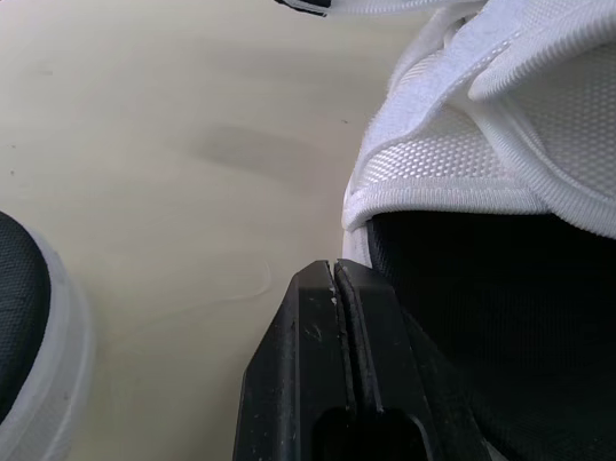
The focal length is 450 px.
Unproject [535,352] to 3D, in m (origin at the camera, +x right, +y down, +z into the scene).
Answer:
(0.044, 0.024, 0.088)

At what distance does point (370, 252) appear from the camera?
0.091 m

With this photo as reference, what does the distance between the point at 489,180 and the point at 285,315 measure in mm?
45

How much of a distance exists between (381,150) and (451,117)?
15 millimetres

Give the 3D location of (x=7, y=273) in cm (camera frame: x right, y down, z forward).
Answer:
(-5.3, 0.8, 7.7)

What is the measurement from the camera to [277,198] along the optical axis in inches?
5.23

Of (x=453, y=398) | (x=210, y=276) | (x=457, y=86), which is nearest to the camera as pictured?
(x=453, y=398)

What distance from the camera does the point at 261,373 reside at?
0.207 feet

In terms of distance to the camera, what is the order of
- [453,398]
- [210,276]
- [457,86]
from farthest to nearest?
[210,276] → [457,86] → [453,398]

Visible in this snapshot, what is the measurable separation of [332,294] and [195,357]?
3.5cm

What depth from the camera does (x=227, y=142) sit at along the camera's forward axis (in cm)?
14.9

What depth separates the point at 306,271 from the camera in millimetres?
91

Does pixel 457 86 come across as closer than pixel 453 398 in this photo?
No

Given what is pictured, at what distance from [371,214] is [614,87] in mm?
47

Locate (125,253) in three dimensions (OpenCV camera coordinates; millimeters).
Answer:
(-46, 6, 113)

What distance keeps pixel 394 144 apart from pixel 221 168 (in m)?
0.064

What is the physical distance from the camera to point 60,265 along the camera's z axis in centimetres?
9.0

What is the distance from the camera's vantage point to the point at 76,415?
7.4cm

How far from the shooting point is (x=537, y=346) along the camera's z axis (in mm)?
89

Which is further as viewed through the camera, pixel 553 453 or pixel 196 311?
pixel 196 311

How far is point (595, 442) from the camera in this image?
0.234 ft

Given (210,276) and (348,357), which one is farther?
(210,276)

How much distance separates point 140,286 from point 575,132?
0.095m
